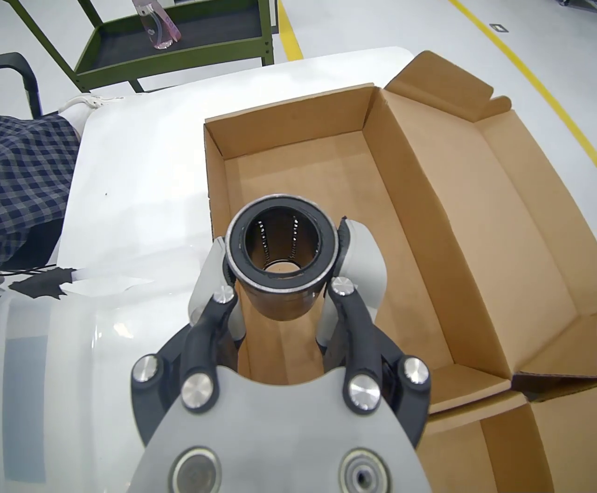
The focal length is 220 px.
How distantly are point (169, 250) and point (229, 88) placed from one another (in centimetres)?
28.1

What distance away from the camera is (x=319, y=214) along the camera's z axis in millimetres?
112

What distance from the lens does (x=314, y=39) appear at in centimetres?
134.3

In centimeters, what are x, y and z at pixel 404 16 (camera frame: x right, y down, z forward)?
(75.3, -147.7, 138.8)

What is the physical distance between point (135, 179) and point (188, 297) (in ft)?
0.653

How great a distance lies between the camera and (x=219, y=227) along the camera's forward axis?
22.8cm

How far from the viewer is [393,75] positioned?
0.346m

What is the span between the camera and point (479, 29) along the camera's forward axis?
1.314 metres

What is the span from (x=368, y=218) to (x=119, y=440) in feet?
1.185

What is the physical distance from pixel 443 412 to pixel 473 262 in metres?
0.118

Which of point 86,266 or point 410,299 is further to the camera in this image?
point 86,266

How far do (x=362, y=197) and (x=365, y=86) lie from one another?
0.128 metres

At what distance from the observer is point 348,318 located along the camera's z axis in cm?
7.7

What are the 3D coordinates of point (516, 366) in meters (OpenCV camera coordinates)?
(0.167, 0.098, 0.149)

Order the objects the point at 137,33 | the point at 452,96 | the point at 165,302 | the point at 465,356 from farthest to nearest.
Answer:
the point at 137,33
the point at 452,96
the point at 165,302
the point at 465,356

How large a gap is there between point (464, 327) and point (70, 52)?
2560 millimetres

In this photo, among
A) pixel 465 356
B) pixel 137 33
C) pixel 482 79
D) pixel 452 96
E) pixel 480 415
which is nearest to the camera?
pixel 480 415

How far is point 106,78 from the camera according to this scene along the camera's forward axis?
650mm

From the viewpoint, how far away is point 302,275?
9.8 cm

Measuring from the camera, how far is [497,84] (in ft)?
3.704

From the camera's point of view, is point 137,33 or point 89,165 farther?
point 137,33

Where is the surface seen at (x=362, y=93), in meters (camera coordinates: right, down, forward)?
(0.082, -0.169, 0.258)

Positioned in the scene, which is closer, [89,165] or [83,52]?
[89,165]
